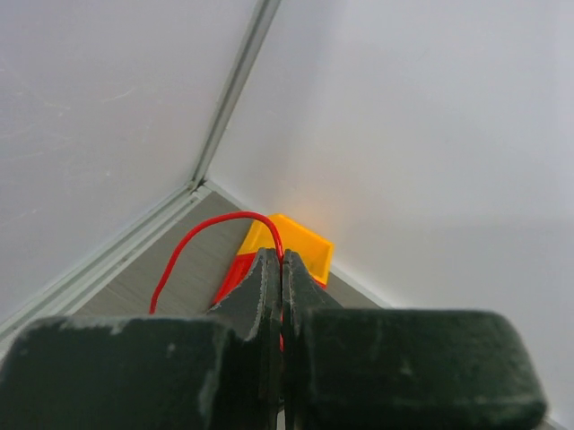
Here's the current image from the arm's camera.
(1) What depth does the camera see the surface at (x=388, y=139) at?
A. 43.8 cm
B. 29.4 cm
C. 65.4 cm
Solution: C
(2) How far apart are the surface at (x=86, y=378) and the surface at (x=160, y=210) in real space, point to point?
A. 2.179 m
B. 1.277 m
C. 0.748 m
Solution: C
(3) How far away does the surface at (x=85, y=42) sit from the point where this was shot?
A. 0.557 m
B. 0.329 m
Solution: B
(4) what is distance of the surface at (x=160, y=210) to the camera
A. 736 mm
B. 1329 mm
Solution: A
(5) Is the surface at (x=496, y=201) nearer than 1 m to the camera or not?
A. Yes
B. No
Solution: A
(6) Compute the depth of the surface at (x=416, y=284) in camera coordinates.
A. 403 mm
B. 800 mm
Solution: B
